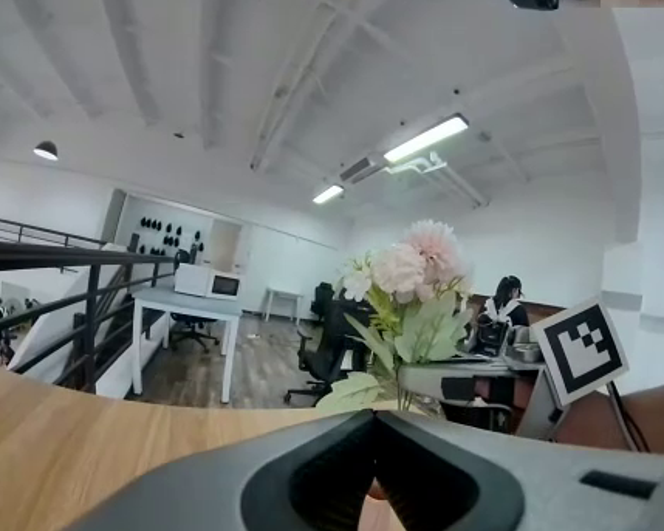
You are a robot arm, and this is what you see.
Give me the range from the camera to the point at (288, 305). 534.9 cm
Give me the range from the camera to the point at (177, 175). 484.2 cm
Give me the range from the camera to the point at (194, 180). 498.9 cm
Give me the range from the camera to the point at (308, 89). 261.8 cm
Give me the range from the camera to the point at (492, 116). 197.6 cm
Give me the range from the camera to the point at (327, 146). 386.5 cm
